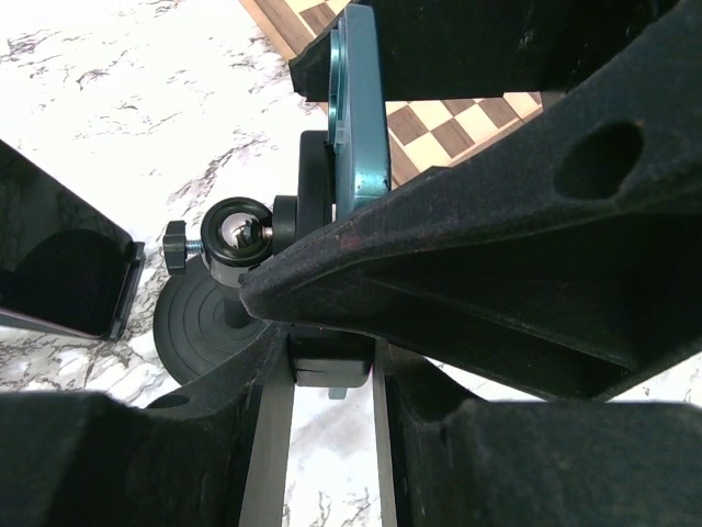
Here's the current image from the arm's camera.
Measured from the camera, the phone at (361, 120) is 84 mm away.
The camera depth at pixel (378, 288) is 84 mm.
From the lens, pixel (450, 389) is about 82 mm away.
The range from the camera to pixel (568, 26) is 114 mm.
The distance from the camera to pixel (126, 73) is 350 mm.
The segment joining pixel (465, 267) and the phone at (361, 120) has a length of 35 mm.
The camera sees pixel (536, 290) at a depth of 77 mm.
